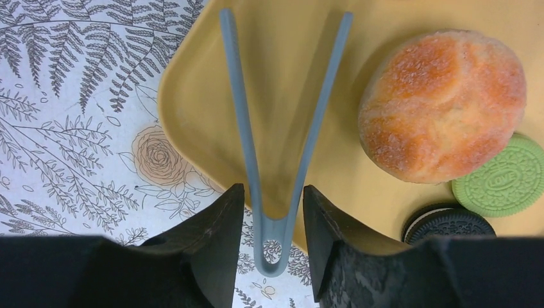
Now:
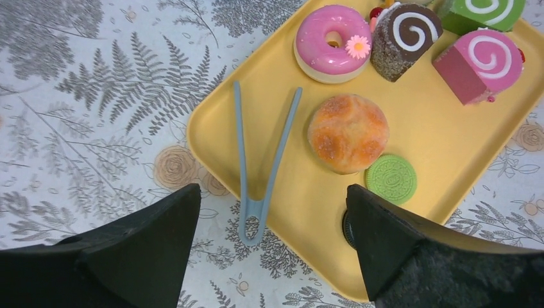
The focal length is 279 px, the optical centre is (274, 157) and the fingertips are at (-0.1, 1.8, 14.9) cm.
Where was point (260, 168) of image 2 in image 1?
[281, 162]
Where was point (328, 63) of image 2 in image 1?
out of view
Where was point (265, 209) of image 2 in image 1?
[289, 229]
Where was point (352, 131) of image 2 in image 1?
[449, 127]
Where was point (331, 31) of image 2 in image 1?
out of view
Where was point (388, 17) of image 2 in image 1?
out of view
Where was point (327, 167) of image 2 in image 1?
[390, 173]
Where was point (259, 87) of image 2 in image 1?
[273, 15]
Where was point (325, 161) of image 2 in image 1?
[387, 169]
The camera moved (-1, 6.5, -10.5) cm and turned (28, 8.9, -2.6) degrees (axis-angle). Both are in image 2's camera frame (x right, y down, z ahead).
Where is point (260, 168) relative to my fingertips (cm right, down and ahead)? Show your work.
Match in image 1: (281, 162)
Lens distortion: small
Corrected for the turn = (281, 162) rotated by (-28, -8.9, 2.6) degrees = (231, 312)
Parallax in y = 312 − 168 = 144 px
Pixels from centre = 312 − 157 = 155 px
Depth = (focal length × move down − pixels from centre × move ahead) ÷ parallax = (279 × 6.5 − 155 × (-10.5)) ÷ 144 = (1813.5 − (-1627.5)) ÷ 144 = 3441 ÷ 144 = 23.9 cm
Right of the camera = (x − centre x) × depth ÷ focal length = (260 − 274) × 23.9 ÷ 279 = -1.2 cm
Down from the camera = (y − centre y) × depth ÷ focal length = (168 − 157) × 23.9 ÷ 279 = 0.9 cm
From the fingertips = (right, down, depth) − fingertips = (-1.2, 0.9, 23.9) − (-0.1, 1.8, 14.9) = (-1.1, -0.9, 9.0) cm
Between the fingers? no
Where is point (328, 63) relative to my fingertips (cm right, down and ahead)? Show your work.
Match in image 1: out of view, so can't triangulate
Depth ≈ 23.1 cm
Right of the camera = (x − centre x) × depth ÷ focal length = (328 − 274) × 23.1 ÷ 279 = 4.5 cm
Down from the camera = (y − centre y) × depth ÷ focal length = (63 − 157) × 23.1 ÷ 279 = -7.8 cm
From the fingertips = (right, down, depth) − fingertips = (4.5, -7.8, 23.1) − (-0.1, 1.8, 14.9) = (4.6, -9.6, 8.2) cm
Between the fingers? no
